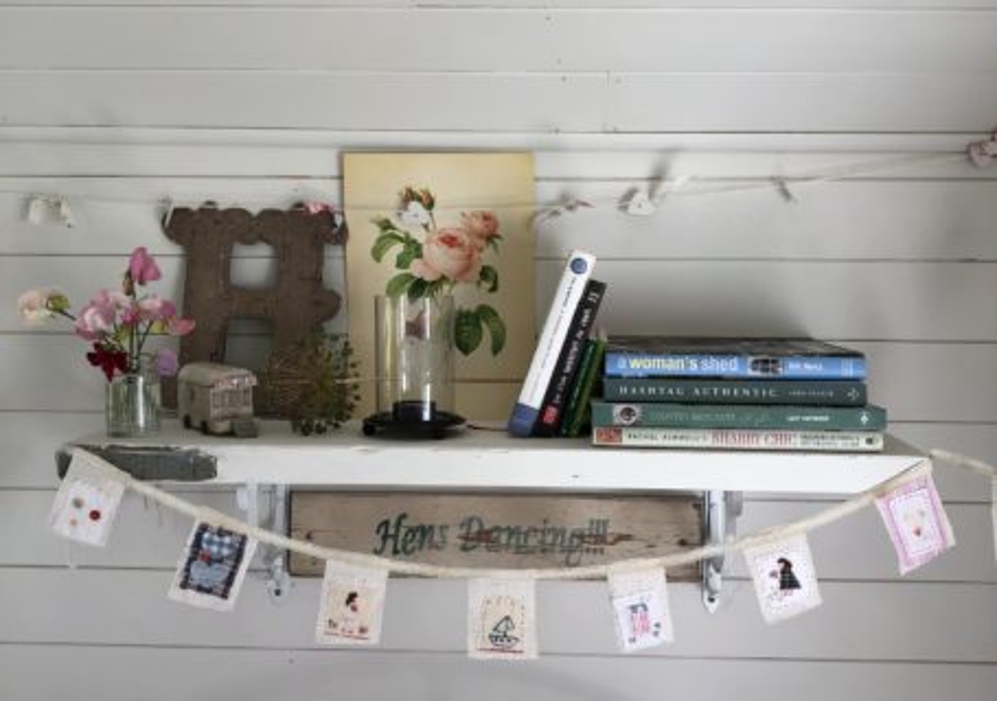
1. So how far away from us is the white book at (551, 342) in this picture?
roughly 1.50 m
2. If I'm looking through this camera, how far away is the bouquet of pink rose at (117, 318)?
roughly 1.54 m
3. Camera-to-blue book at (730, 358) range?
roughly 1.46 m
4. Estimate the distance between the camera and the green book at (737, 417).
roughly 1.45 m
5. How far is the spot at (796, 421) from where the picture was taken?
roughly 1.45 m
